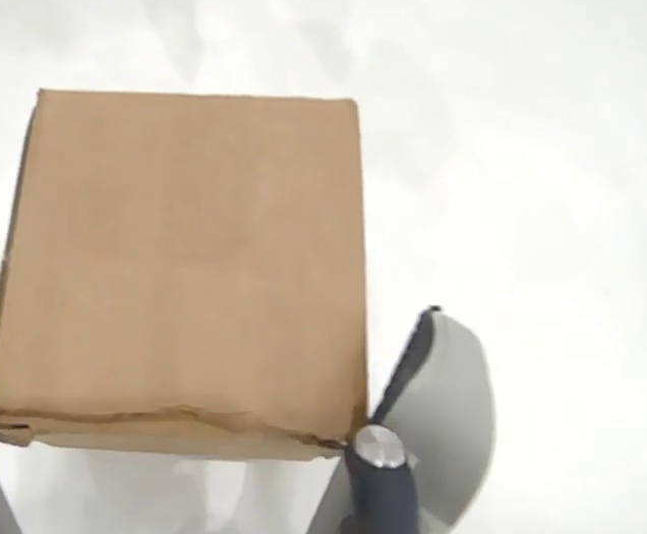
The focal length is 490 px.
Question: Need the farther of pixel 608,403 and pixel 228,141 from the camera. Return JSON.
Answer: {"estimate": "pixel 608,403"}

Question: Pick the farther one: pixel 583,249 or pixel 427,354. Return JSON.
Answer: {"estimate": "pixel 583,249"}

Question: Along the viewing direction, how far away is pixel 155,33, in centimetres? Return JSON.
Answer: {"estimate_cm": 21.7}

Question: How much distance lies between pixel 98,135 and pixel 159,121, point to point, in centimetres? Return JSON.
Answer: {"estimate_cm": 1.4}

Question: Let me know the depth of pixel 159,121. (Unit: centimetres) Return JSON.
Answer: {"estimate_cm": 10.9}

